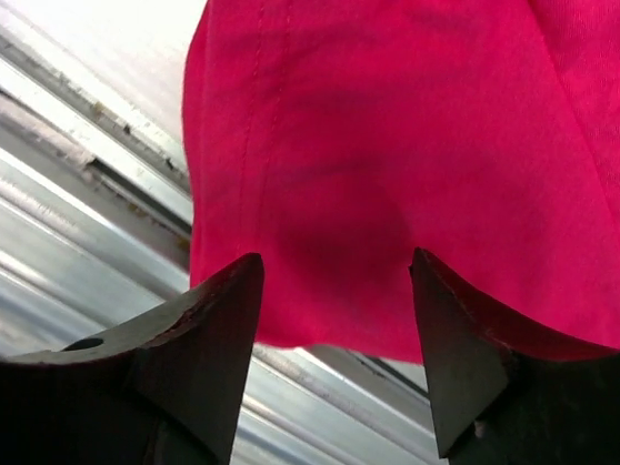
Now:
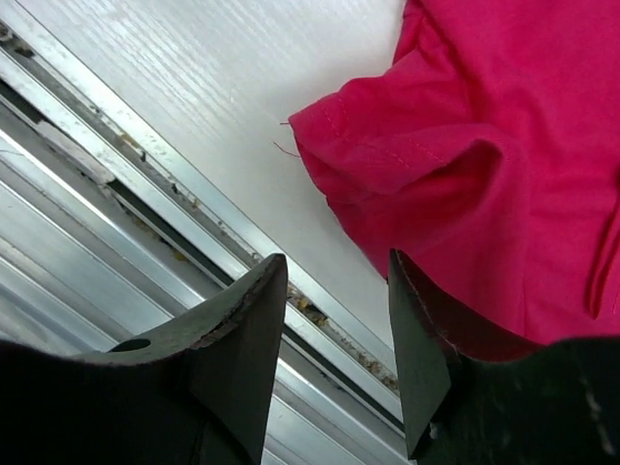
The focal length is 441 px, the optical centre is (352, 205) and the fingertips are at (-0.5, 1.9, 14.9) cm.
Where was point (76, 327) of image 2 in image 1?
[80, 329]
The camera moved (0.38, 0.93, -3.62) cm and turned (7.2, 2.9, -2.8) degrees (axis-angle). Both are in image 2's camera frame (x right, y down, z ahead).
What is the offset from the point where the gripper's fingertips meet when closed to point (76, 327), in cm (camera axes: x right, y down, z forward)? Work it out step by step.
Match in image 1: (80, 329)
Lens distortion: small
Without the rotation = (80, 329) rotated by (-7.2, -2.9, 2.8) degrees = (27, 381)
Parallax in y = 381 - 327 = 54 px
Pixels from centre = 381 - 205 = 176 px
Depth = (focal length * move down - pixels from centre * move ahead) / parallax = (441 * 0.93 - 176 * (-3.62)) / 54 = (410.13 - (-637.12)) / 54 = 1047.25 / 54 = 19.4 cm
Right of the camera: about -12.3 cm
Down from the camera: about 5.5 cm
From the fingertips = (right, down, depth) - fingertips = (-12.3, 5.5, 19.4) - (-0.5, 1.9, 14.9) = (-11.8, 3.6, 4.5) cm
Between the fingers? no
